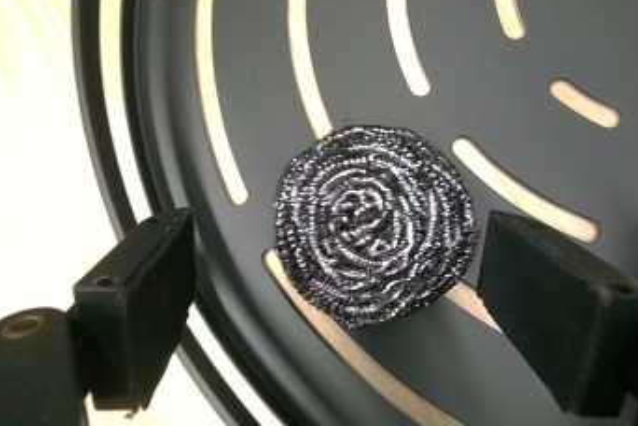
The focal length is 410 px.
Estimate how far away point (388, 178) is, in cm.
11.2
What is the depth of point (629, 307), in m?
0.062
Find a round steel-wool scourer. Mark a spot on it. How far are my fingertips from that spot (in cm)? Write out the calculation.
Where the fingertips would meet: pixel (329, 225), depth ≈ 11.2 cm
Round steel-wool scourer: pixel (379, 234), depth ≈ 10.9 cm
Forward = object depth - fingertip depth = 10.9 - 11.2 = -0.3 cm
Right of the fingertips ≈ 1.3 cm
Down from the fingertips ≈ 0.2 cm
Straight-line distance = sqrt(forward^2 + right^2 + down^2) = sqrt((-0.3)^2 + 1.3^2 + 0.2^2) = 1.3 cm
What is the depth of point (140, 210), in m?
0.161
